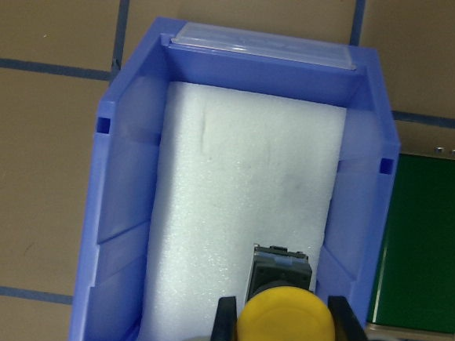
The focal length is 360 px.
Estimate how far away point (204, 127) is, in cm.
34.7
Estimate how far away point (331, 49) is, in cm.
32.0
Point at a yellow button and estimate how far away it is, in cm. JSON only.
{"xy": [285, 324], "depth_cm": 13.9}
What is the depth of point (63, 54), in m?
0.372
